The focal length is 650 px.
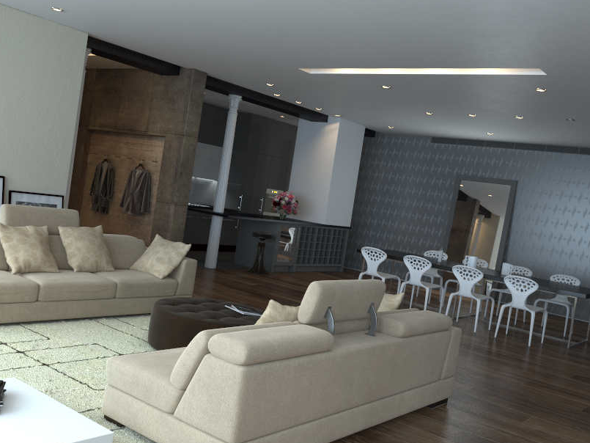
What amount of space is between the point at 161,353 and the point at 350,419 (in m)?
1.19

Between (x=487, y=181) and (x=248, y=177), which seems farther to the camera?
(x=248, y=177)

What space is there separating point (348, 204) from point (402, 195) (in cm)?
127

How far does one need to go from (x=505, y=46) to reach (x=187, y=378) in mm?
4191

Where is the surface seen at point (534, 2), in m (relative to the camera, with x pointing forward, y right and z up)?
(4.54, 1.67, 1.53)

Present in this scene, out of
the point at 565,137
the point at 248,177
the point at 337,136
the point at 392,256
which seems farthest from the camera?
the point at 248,177

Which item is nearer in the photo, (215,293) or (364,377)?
(364,377)

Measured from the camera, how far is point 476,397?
5.37 metres

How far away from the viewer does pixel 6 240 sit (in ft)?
18.5

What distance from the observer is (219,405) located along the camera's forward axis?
10.2 feet

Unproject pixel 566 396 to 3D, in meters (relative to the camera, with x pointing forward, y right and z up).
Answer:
(5.85, 2.42, -1.56)

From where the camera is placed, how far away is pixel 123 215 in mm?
10249

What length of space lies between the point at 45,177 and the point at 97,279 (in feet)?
7.72

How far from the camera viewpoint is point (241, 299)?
8.27 m

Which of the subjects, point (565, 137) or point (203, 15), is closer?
point (203, 15)

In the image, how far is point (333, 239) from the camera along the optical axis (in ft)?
42.8

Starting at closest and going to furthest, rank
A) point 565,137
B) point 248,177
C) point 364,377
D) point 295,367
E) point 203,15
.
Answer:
point 295,367 → point 364,377 → point 203,15 → point 565,137 → point 248,177

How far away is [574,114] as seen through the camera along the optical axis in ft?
27.8

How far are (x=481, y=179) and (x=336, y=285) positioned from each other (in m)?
9.34

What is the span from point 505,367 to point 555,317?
5073 millimetres

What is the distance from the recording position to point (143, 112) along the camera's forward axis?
994cm

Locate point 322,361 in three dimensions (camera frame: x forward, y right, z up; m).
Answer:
(3.55, 0.15, -0.76)

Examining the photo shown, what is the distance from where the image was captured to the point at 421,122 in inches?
450
